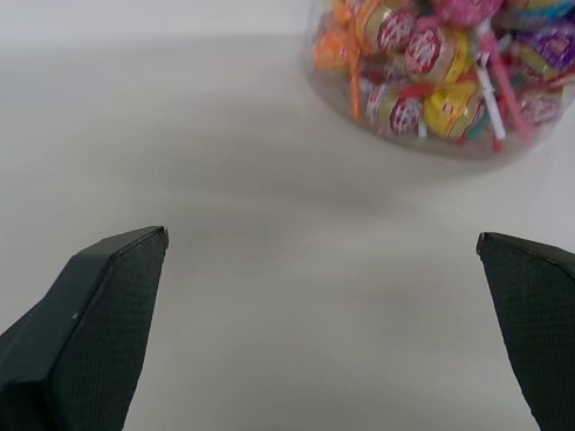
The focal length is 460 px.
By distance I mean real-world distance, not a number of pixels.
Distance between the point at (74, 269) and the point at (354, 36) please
15.4 centimeters
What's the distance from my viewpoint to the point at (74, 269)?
7.2 centimeters
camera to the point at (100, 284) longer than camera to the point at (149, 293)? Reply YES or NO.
NO
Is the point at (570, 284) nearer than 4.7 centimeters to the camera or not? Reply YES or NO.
NO
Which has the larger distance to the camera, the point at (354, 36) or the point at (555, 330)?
The point at (354, 36)
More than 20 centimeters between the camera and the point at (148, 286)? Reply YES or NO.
NO
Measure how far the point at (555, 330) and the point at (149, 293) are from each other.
7.3 centimeters
